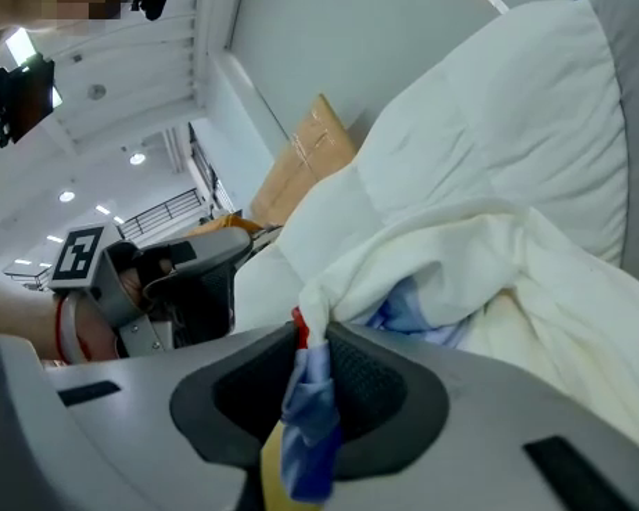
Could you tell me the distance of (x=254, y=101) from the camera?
1746 millimetres

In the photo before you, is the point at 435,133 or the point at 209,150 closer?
the point at 435,133

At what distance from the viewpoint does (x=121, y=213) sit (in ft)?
16.486

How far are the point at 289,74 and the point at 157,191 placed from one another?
6512mm

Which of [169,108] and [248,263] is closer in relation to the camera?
[248,263]

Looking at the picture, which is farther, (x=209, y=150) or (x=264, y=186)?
(x=209, y=150)

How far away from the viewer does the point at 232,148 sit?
246.7 centimetres

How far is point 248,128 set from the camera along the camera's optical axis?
6.084 ft

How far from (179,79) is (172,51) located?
499mm

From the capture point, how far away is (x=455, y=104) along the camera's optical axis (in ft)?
0.734

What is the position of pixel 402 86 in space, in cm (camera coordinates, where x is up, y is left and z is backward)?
(90.5, -47.5, -87.3)

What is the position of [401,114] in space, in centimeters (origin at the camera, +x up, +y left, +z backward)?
(25.0, -15.3, -31.1)

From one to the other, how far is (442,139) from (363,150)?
18.9 cm

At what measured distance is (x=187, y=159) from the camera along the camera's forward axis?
218.64 inches

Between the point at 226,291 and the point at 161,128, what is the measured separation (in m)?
3.616

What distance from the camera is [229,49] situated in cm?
160.4

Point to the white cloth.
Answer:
[488,265]

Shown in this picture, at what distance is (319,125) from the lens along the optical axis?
113.0 cm
